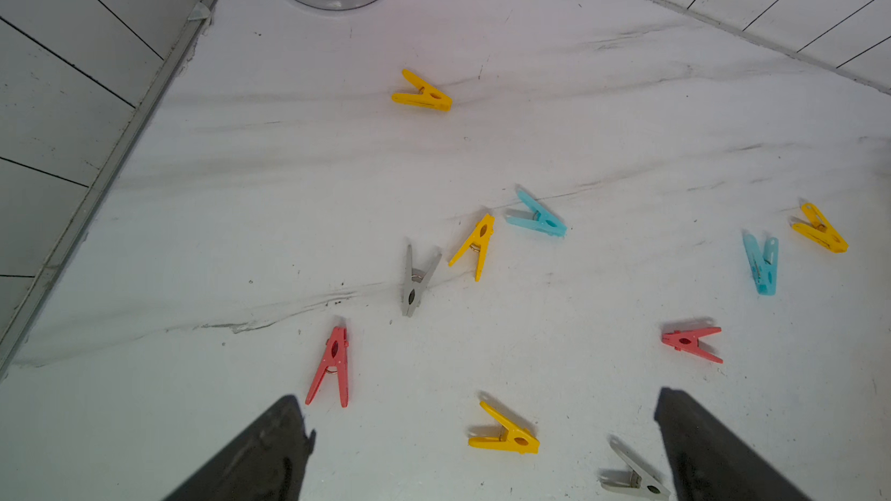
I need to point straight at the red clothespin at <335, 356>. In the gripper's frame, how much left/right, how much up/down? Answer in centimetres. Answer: 10.6 cm left, then 14.2 cm down
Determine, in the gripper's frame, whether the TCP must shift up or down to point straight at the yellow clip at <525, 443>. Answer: down
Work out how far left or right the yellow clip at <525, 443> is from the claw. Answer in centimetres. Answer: 4.5 cm right
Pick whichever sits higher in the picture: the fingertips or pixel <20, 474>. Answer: the fingertips
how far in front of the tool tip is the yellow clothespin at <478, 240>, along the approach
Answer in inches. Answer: 8.3 in
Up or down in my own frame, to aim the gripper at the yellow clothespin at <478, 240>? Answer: down
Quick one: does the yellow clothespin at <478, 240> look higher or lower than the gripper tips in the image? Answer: higher
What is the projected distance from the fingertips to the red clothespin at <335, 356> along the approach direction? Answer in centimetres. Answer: 14.0 cm
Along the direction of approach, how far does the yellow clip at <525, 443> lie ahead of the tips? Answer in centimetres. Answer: 11.6 cm
